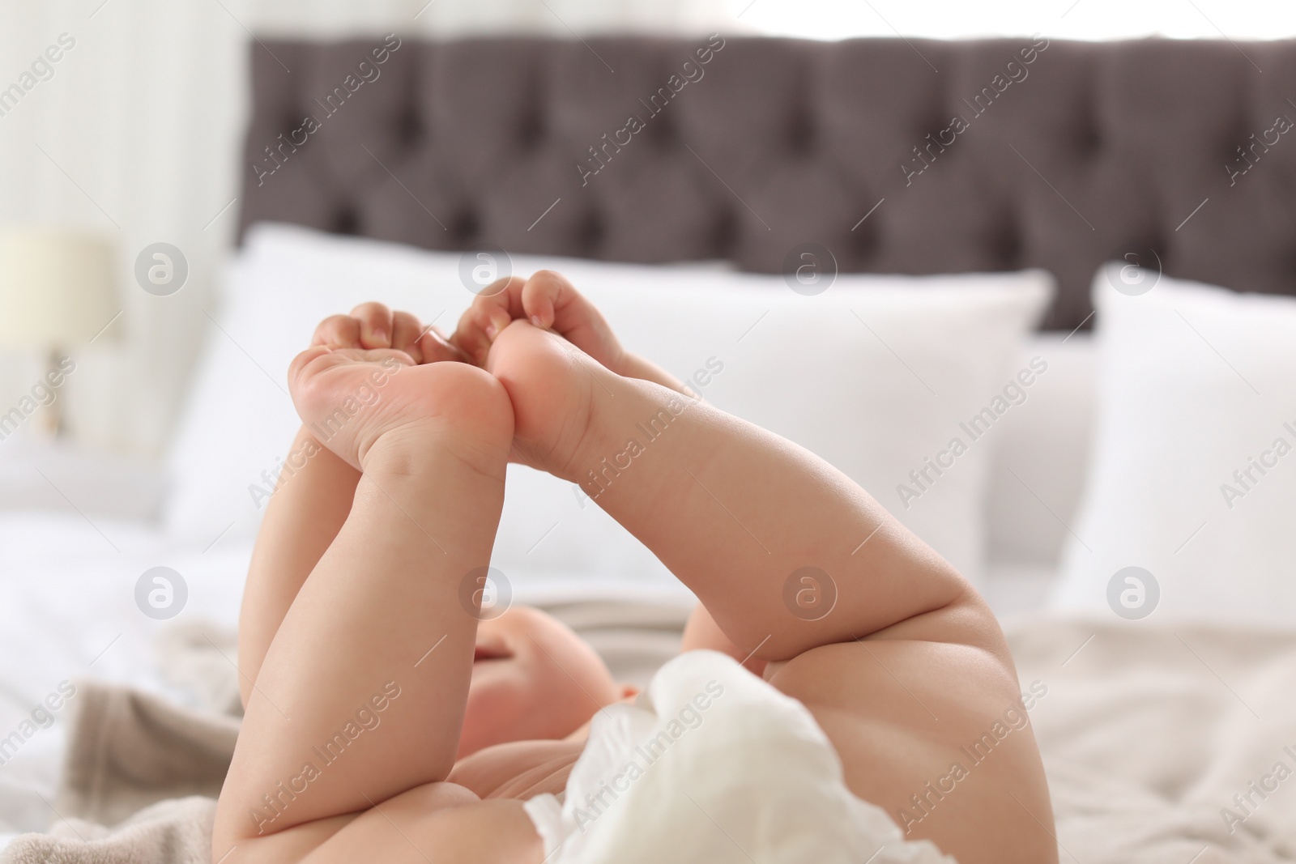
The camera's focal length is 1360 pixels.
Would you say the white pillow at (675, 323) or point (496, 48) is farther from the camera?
Point (496, 48) is deeper.
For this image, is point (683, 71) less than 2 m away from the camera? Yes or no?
Yes
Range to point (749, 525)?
56.2 cm or so.
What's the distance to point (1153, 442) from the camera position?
It's about 101.9 cm away.
